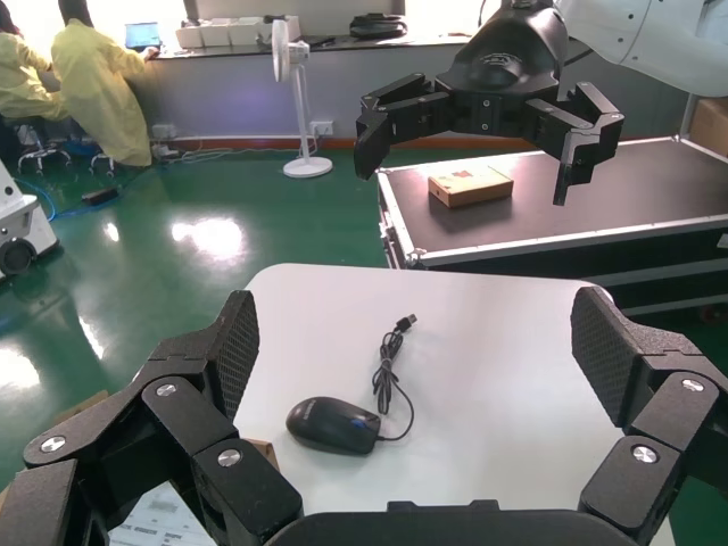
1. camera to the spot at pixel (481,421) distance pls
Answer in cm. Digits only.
57.8
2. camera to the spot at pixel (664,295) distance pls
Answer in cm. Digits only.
147.2
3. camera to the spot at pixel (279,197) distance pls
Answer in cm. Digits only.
291.8
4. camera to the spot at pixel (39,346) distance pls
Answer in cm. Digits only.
181.4
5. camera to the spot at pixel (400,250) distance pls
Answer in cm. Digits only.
142.3
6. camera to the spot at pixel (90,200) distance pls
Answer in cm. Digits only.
286.8
